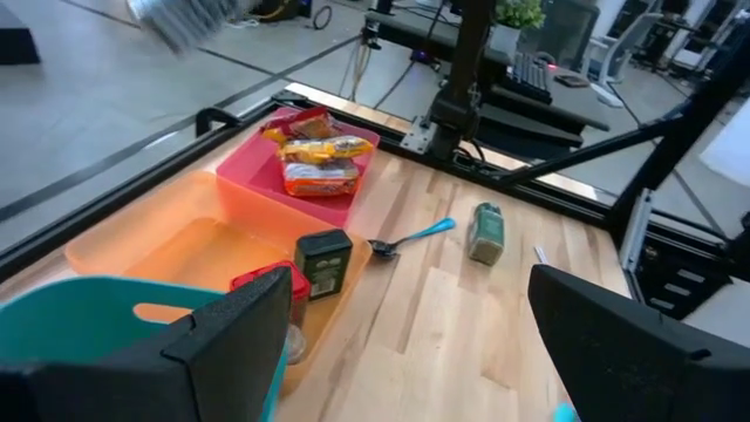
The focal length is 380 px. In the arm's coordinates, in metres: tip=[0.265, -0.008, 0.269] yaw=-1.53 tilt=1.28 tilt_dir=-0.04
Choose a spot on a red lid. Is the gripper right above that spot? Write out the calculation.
Red lid: at (300, 281)
Going straight down, the gripper lands: below the image
Error right in the image ≈ -0.038 m
Error up in the image ≈ 0.173 m
Image right, in the arm's axes = (cos(yaw), sin(yaw)) = (cos(-1.53), sin(-1.53)) = (0.041, -0.999)
Image up, in the arm's axes = (-sin(yaw), cos(yaw)) = (0.999, 0.041)
Move = error right * image right + error up * image up = -0.038 * (0.041, -0.999) + 0.173 * (0.999, 0.041) = (0.171, 0.045) m
Target = tip + move = (0.265, -0.008) + (0.171, 0.045) = (0.436, 0.037) m
Length of the move = sqrt(0.171^2 + 0.045^2) = 0.177 m
Lined up (within 0.02 m)? 0.177 >= 0.02, so no
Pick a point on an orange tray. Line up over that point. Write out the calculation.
Orange tray: at (204, 232)
Going straight down, the gripper lands: below the image
Error right in the image ≈ -0.175 m
Error up in the image ≈ 0.301 m
Image right, in the arm's axes = (cos(yaw), sin(yaw)) = (cos(-1.53), sin(-1.53)) = (0.041, -0.999)
Image up, in the arm's axes = (-sin(yaw), cos(yaw)) = (0.999, 0.041)
Move = error right * image right + error up * image up = -0.175 * (0.041, -0.999) + 0.301 * (0.999, 0.041) = (0.294, 0.187) m
Target = tip + move = (0.265, -0.008) + (0.294, 0.187) = (0.559, 0.179) m
Length of the move = sqrt(0.294^2 + 0.187^2) = 0.348 m
Lined up before the move (within 0.02 m)? 0.348 >= 0.02, so no
